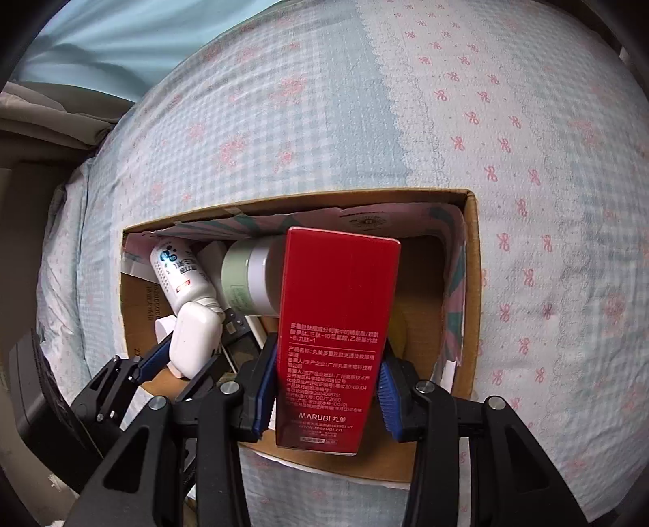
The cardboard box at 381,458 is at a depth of 5.0 inches.
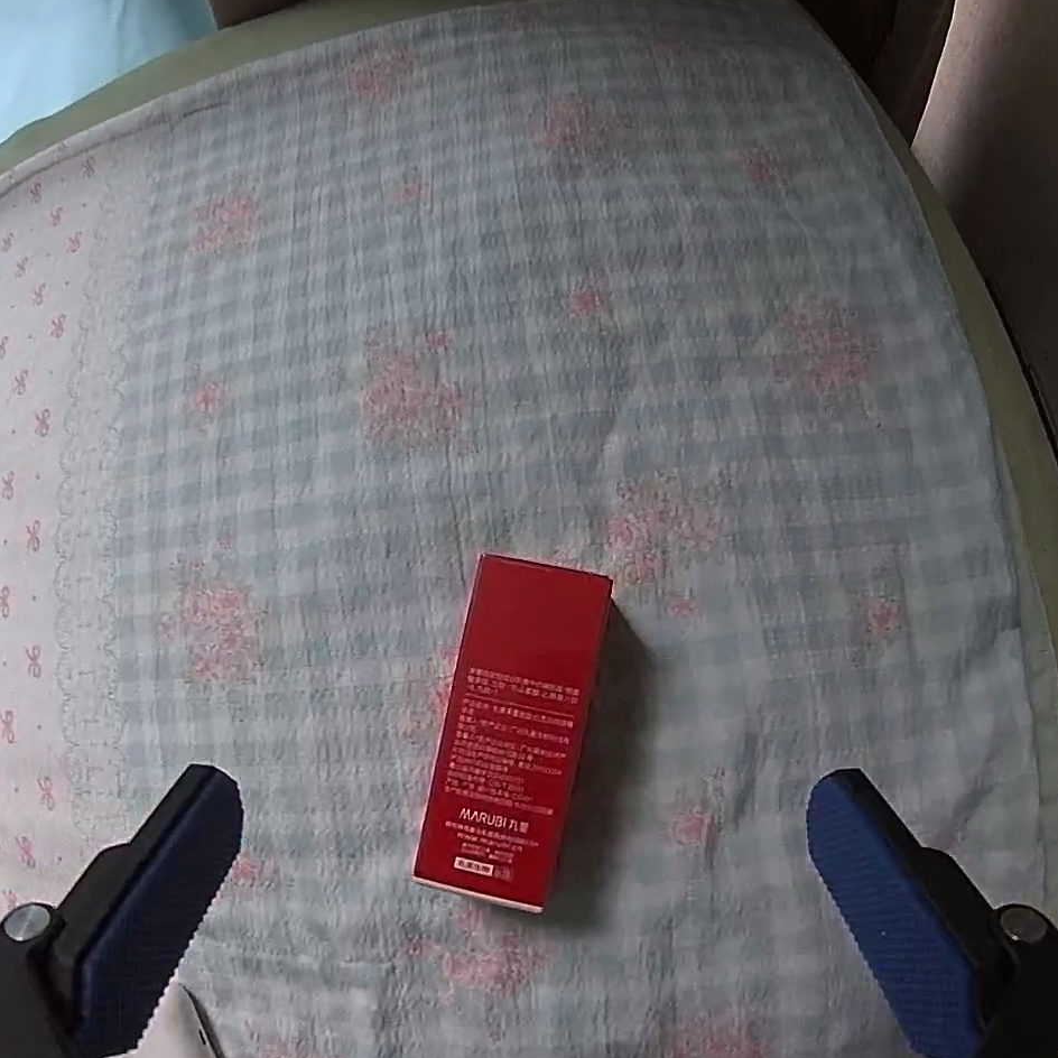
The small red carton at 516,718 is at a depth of 8.0 inches.
